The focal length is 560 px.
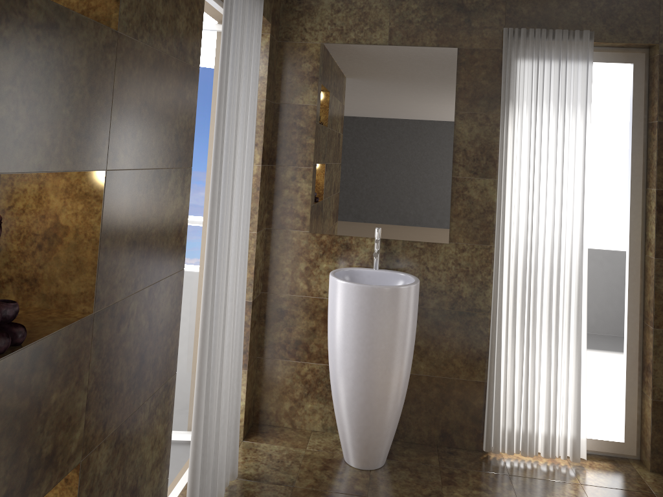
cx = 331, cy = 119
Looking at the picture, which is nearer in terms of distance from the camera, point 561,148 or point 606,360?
point 561,148

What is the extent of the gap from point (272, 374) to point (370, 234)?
95 cm

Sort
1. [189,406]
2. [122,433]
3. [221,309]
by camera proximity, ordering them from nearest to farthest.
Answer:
1. [122,433]
2. [221,309]
3. [189,406]

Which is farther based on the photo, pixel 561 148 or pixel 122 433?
pixel 561 148

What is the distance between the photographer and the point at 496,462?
284 centimetres

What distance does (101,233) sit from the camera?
1.41 meters

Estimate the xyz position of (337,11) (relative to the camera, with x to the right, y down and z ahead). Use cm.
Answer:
(4, -62, 321)

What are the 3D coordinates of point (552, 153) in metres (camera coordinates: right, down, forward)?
(1.18, 0.18, 2.97)

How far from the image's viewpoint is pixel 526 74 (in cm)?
304

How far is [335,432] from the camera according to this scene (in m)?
3.04

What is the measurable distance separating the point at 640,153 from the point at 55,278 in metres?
2.89

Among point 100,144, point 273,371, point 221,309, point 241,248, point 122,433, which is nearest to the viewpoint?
point 100,144

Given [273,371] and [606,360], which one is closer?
[273,371]

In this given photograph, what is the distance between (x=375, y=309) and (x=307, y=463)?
85cm

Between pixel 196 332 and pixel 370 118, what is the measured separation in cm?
147

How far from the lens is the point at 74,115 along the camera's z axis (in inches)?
50.0

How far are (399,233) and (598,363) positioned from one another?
104 inches

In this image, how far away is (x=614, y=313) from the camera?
530cm

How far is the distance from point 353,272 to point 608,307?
3.53m

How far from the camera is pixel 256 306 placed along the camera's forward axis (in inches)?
120

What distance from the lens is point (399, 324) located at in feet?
8.71

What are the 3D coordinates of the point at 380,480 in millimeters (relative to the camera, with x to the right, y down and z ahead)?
(229, 1688, 2618)

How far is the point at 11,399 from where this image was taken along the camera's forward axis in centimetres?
111
